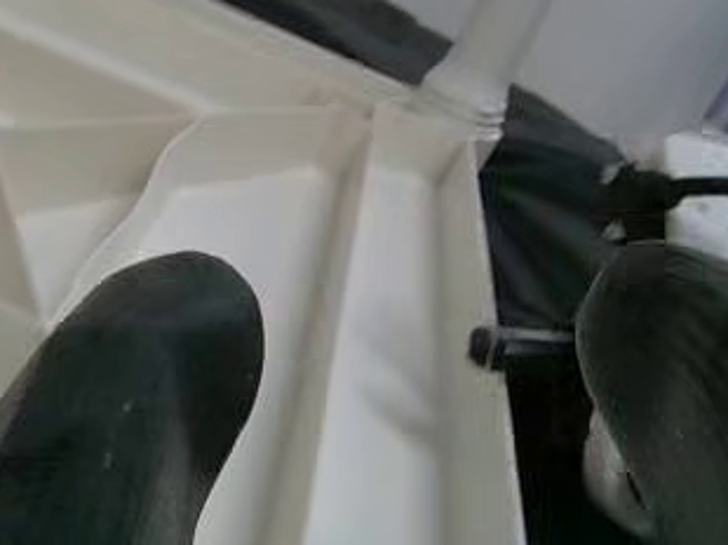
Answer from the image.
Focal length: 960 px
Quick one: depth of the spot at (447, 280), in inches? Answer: 12.9 inches.
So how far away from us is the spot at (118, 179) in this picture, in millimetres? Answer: 285 millimetres.
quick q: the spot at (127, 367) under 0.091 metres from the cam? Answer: Yes.
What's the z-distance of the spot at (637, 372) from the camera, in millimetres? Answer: 88 millimetres.
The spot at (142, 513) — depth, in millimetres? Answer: 63 millimetres.
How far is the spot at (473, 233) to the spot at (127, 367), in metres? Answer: 0.275 metres.
